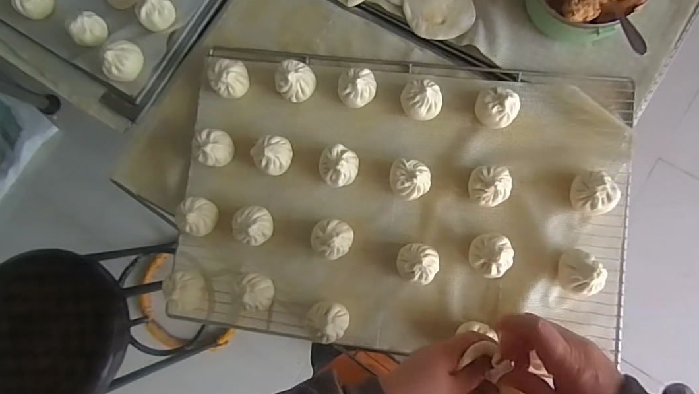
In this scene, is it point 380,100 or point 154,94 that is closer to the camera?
point 380,100

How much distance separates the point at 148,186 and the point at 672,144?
156.0 centimetres

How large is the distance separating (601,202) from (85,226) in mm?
1560

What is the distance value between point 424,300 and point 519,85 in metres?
0.32

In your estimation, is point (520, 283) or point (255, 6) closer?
point (520, 283)

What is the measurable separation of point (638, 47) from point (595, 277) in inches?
10.10

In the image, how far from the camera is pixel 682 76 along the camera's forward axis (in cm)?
132.0

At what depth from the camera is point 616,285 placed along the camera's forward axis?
0.51 metres

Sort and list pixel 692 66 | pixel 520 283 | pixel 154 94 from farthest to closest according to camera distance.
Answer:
1. pixel 692 66
2. pixel 154 94
3. pixel 520 283

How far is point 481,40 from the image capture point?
0.56 m

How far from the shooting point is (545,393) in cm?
34.3

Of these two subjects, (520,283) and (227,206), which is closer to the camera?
(520,283)

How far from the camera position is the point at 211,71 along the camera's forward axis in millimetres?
568

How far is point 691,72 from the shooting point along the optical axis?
131.1 cm

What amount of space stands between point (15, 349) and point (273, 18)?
829 mm

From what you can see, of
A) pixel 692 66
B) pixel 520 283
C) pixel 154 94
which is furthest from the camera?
pixel 692 66

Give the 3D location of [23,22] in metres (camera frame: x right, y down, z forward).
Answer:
(-0.514, -0.276, 0.647)

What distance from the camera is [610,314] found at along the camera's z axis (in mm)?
509

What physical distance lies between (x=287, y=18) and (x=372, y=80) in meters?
0.17

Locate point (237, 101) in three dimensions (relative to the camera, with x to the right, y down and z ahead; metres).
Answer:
(-0.161, -0.137, 0.588)

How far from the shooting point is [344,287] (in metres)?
0.54

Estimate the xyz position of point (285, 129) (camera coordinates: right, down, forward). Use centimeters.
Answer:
(-8.9, -9.6, 57.2)

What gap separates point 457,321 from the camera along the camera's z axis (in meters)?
0.53
